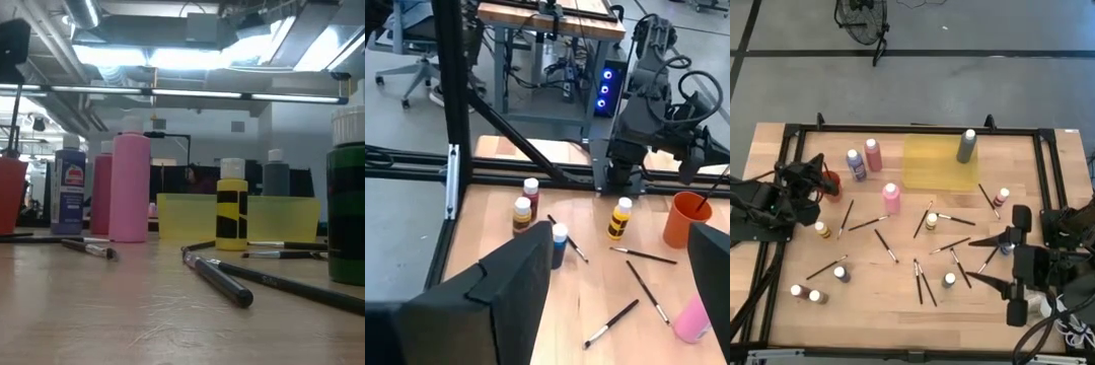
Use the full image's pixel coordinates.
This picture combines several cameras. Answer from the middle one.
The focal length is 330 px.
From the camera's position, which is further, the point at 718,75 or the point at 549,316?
the point at 718,75

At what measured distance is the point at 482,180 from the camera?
778 millimetres

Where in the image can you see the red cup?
(687, 220)

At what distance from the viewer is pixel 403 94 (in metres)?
2.610

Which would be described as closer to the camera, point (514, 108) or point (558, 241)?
point (558, 241)

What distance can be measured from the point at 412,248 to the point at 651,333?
1347 mm

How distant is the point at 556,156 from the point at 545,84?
5.614 feet

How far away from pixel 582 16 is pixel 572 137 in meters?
0.781

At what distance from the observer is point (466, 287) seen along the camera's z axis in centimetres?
6.6

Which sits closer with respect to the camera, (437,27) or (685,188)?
(437,27)

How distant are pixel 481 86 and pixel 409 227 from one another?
136.3 cm

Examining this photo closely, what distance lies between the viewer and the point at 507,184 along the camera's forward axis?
0.783 meters

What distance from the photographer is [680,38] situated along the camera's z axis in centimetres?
447.9

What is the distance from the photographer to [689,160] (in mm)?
478

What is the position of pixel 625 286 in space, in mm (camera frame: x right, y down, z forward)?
(148, 196, 609)

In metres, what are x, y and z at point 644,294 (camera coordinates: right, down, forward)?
(0.182, 0.210, 0.599)

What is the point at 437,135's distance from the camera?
228.6 cm

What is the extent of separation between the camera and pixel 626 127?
0.524 m
